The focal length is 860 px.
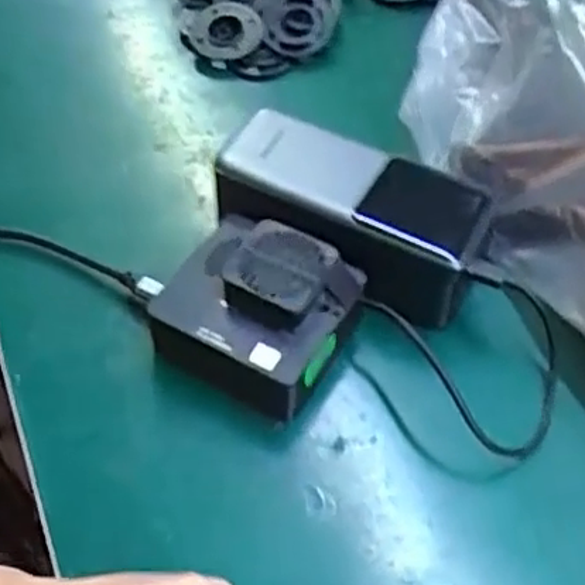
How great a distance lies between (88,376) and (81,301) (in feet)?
0.158

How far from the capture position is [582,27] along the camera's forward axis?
16.38 inches

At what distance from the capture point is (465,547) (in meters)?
0.354

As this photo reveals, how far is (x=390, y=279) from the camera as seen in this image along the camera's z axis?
394 millimetres

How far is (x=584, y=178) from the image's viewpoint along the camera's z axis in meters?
0.394

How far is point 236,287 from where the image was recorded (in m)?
0.377

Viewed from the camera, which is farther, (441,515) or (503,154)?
(503,154)

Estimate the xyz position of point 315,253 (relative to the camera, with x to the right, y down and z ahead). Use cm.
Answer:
(1.0, -1.7, 38.5)

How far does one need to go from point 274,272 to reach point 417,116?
157 millimetres

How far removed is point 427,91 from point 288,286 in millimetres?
163

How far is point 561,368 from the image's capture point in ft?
1.301

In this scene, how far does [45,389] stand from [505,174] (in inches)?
9.35

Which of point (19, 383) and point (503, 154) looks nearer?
point (19, 383)

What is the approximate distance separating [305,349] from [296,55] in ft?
0.764

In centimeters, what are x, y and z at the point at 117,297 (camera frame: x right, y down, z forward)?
(-8.7, 0.2, 42.4)

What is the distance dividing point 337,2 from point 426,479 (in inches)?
12.79

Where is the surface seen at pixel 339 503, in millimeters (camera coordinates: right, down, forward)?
(20, 88, 359)

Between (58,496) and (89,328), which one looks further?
(89,328)

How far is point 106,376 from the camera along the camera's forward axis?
0.395 meters

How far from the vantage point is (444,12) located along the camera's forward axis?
50.8 centimetres

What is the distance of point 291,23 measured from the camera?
21.15 inches
